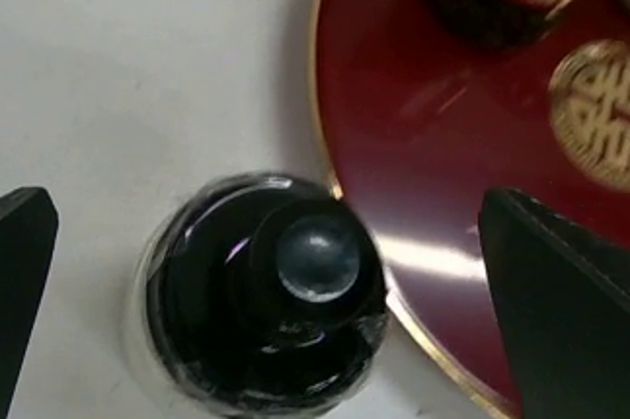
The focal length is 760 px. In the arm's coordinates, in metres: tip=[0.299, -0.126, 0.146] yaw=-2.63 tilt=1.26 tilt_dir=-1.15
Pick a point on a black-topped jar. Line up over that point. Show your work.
Black-topped jar: pixel (266, 297)
Where the gripper would land: (263, 206)
Offset right in the picture ≈ 0.001 m
Offset up in the picture ≈ -0.018 m
Picture right, in the arm's axes = (cos(yaw), sin(yaw)) = (cos(-2.63), sin(-2.63)) = (-0.872, -0.490)
Picture up, in the arm's axes = (-sin(yaw), cos(yaw)) = (0.490, -0.872)
Move = offset right × picture right + offset up × picture up = 0.001 × (-0.872, -0.490) + (-0.018) × (0.490, -0.872) = (-0.010, 0.015) m
Goal = tip + move = (0.299, -0.126) + (-0.010, 0.015) = (0.289, -0.111) m
Length of the move = √((-0.010)² + 0.015²) = 0.018 m
Lined up to begin with (within 0.02 m)? 0.018 < 0.02, so yes
